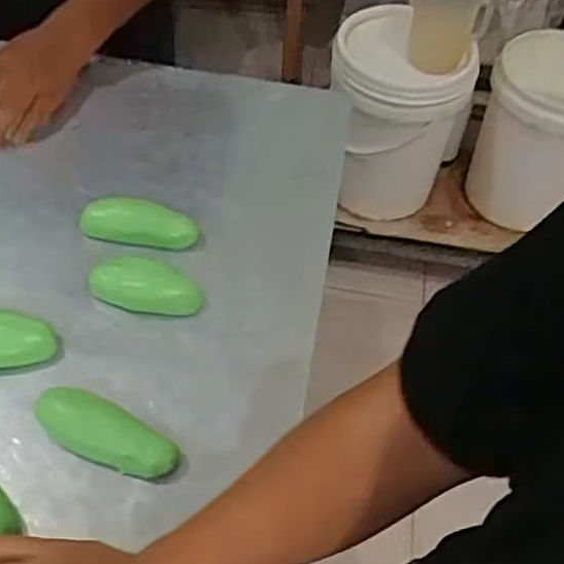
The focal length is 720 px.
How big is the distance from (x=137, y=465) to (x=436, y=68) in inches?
46.01

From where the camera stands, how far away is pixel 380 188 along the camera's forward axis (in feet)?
5.42

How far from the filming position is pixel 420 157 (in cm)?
161.6

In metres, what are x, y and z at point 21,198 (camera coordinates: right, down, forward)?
(-0.262, -0.083, 0.717)

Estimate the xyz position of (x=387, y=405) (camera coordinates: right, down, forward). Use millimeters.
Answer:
(59, 69, 399)

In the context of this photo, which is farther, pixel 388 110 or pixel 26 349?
pixel 388 110

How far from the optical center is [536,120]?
1471mm

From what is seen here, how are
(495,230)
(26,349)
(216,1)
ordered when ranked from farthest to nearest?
1. (216,1)
2. (495,230)
3. (26,349)

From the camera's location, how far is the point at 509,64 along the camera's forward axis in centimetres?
155.6

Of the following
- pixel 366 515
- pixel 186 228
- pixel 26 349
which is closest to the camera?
pixel 366 515

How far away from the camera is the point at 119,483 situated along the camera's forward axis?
1.735ft

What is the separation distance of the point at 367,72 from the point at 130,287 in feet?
3.27

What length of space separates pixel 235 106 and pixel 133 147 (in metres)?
0.13

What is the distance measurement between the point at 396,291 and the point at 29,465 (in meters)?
1.29

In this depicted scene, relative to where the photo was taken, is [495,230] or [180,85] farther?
[495,230]

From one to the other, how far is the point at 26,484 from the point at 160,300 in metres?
0.19

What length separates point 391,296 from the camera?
5.652 feet

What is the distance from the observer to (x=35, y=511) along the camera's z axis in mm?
511

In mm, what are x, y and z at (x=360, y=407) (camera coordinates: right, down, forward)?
(45, 72, 408)

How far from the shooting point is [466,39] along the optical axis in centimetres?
143.8

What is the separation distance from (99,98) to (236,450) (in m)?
0.45

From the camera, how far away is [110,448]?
537 mm

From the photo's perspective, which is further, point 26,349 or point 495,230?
point 495,230
